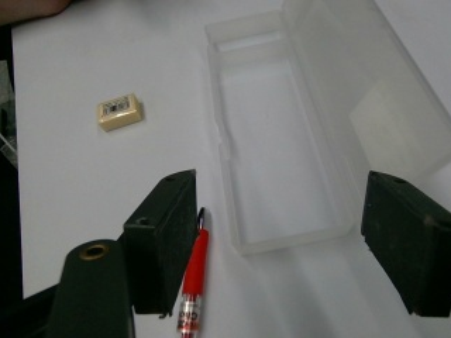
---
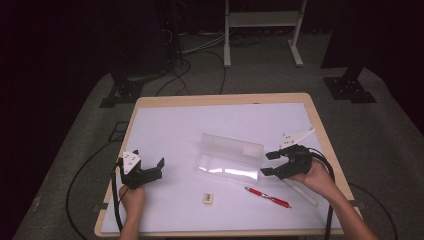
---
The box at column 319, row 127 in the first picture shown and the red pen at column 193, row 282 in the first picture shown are 5.5 inches apart.
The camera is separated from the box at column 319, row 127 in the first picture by 8.9 inches.
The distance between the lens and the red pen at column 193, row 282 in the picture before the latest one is 7.0 inches.
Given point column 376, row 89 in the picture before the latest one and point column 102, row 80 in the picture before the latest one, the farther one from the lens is point column 102, row 80 in the picture before the latest one.
